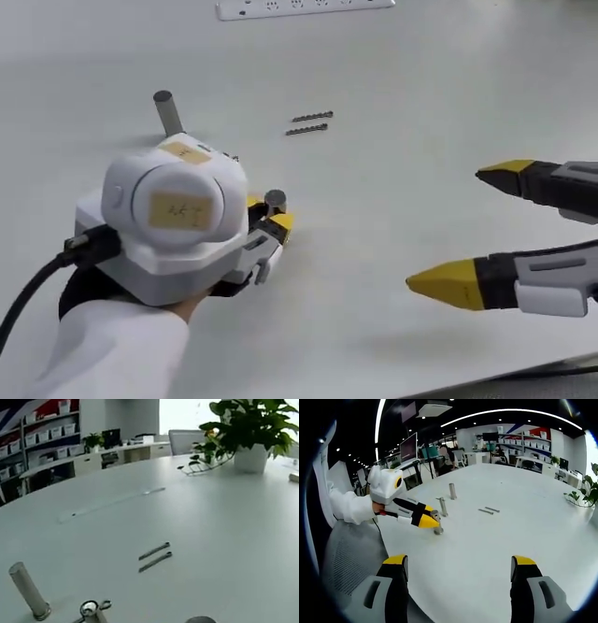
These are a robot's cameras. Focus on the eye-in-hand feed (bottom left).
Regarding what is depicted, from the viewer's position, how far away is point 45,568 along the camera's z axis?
27.0 cm

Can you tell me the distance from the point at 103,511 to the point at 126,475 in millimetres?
383

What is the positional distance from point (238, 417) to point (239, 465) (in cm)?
20.4

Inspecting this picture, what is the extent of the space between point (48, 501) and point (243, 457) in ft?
2.368

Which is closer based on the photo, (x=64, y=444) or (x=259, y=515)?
(x=259, y=515)

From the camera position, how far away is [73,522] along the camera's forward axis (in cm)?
41.3

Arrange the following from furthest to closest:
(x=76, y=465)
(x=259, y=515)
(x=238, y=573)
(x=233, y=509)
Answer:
(x=76, y=465) → (x=233, y=509) → (x=259, y=515) → (x=238, y=573)

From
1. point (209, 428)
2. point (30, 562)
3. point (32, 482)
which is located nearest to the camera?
point (30, 562)

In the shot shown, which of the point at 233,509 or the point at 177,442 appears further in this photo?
the point at 177,442

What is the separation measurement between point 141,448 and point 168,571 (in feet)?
11.249

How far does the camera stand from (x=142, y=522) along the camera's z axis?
0.366m

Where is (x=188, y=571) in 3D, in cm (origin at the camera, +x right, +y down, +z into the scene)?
(4.5, 7.1, 22.6)

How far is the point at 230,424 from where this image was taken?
0.697 m

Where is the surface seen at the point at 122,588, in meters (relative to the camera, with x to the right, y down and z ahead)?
(-0.034, 0.085, 0.213)

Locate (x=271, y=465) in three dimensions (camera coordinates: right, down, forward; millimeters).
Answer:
(649, -286, 956)

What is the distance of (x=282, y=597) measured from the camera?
16.1cm

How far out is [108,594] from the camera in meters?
0.207

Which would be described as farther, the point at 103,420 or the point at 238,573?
the point at 103,420

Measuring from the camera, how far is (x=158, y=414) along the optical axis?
4.052 metres

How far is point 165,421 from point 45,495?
371.6 cm

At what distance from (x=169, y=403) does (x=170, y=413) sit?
0.794ft

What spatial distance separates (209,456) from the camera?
66.3 centimetres

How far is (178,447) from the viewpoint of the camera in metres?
1.624
